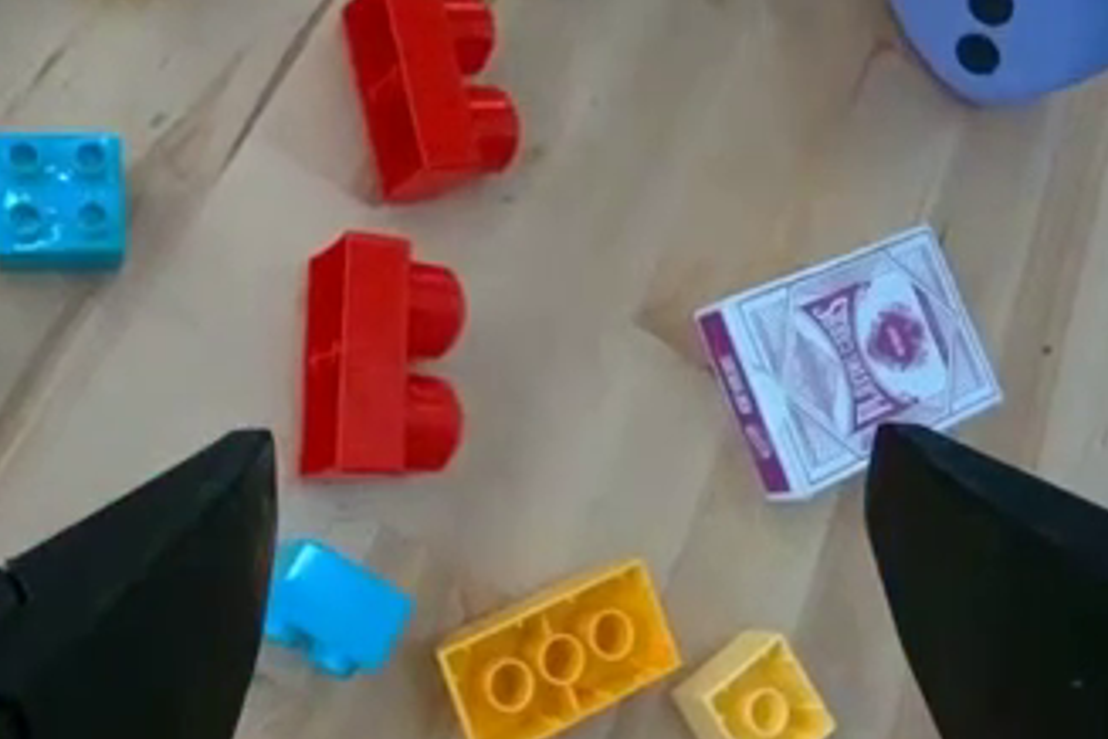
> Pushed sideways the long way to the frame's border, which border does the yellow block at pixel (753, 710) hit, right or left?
left
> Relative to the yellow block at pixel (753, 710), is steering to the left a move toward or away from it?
away from
